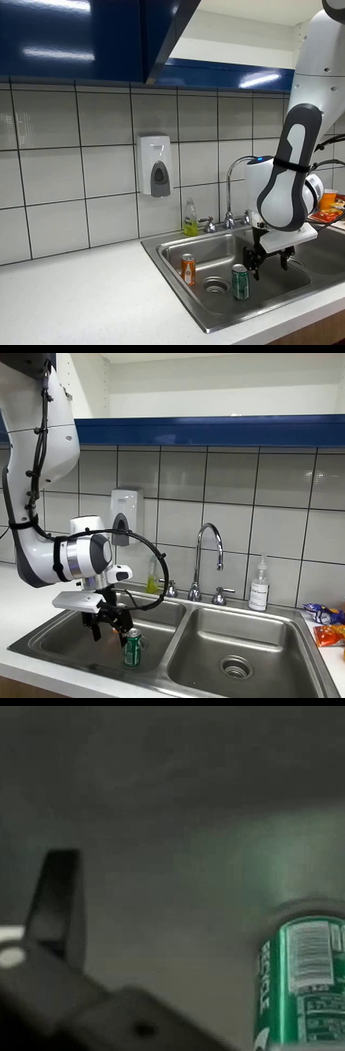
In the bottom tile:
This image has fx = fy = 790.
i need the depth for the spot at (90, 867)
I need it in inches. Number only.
12.8
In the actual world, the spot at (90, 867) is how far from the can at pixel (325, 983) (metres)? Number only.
0.104
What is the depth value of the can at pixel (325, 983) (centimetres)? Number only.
29.8
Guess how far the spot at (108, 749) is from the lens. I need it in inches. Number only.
11.5
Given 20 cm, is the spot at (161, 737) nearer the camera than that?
nope
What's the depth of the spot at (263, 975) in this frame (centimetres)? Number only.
32.4
